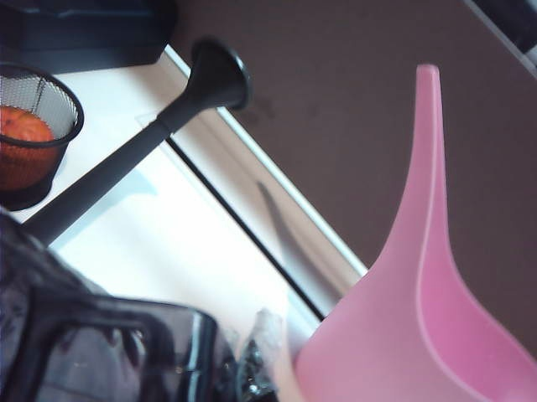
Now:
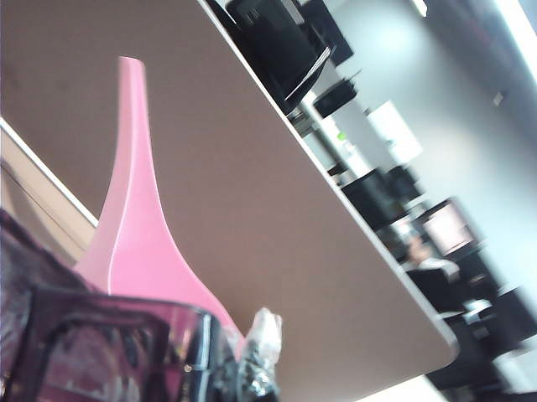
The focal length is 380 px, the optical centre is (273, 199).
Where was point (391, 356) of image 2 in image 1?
out of view
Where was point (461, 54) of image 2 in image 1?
out of view
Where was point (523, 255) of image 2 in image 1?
out of view
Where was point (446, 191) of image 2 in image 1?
out of view
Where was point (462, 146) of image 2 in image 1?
out of view
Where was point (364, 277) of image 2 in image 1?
out of view
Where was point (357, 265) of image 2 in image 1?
out of view
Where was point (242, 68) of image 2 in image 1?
[512, 47]
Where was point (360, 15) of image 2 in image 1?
out of view
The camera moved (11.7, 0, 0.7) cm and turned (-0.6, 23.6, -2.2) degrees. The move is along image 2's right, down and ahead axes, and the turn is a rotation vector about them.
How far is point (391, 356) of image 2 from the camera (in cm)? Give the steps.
Match in image 1: out of view, so can't triangulate
Depth by eye ≈ 59.6 cm
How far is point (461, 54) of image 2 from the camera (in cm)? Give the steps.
Match in image 1: out of view, so can't triangulate
Depth by eye ≈ 433.3 cm
